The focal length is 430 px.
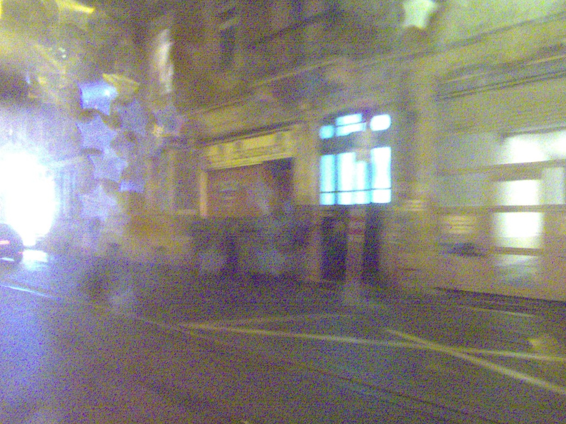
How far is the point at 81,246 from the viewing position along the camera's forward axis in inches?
691

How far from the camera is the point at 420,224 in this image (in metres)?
7.84

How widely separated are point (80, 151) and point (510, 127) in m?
16.0

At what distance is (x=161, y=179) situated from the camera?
46.7 feet

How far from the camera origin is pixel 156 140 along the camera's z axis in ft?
46.4

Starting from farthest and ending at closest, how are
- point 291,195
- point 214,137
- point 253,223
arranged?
point 214,137, point 291,195, point 253,223

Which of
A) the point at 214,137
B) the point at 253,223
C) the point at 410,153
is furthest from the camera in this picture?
the point at 214,137

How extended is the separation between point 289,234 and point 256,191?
6.77 ft

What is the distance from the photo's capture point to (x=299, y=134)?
992 cm

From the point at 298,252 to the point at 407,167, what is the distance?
10.1 ft

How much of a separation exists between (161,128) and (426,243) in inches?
374

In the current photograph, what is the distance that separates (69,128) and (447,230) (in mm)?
17121

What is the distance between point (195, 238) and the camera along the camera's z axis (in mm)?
10857

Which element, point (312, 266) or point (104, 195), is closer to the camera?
point (312, 266)

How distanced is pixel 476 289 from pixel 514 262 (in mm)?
772

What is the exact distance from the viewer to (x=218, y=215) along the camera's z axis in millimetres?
11993

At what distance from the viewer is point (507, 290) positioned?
7009 millimetres

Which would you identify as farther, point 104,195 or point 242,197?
point 104,195

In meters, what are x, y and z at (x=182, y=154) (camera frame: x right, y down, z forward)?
(-3.00, -1.69, 13.15)

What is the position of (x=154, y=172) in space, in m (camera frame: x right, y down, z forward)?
(-4.24, -1.26, 14.43)

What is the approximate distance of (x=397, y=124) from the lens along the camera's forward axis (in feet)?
21.7

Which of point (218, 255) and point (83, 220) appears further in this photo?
point (83, 220)

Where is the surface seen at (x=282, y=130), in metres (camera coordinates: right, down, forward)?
(-0.01, -1.87, 10.14)
